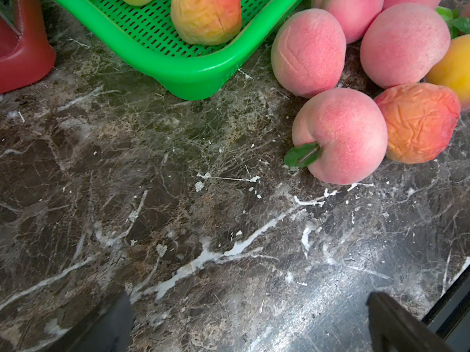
Sweeping right in the camera image, does the gripper travel toward or away from the pink fuzzy peach at x=310, y=41? Return JSON.
=> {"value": "toward"}
If this photo were mirrored left-to-right, would the orange-red peach at x=419, y=108 appear on the right or left of the pink fuzzy peach at x=310, y=41? Return JSON.
=> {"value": "left"}
If the photo is rotated 90 degrees clockwise, which ends up farther right: the pink fuzzy peach at x=310, y=41 or the orange-red peach at x=419, y=108? Return JSON.
=> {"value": "the pink fuzzy peach"}
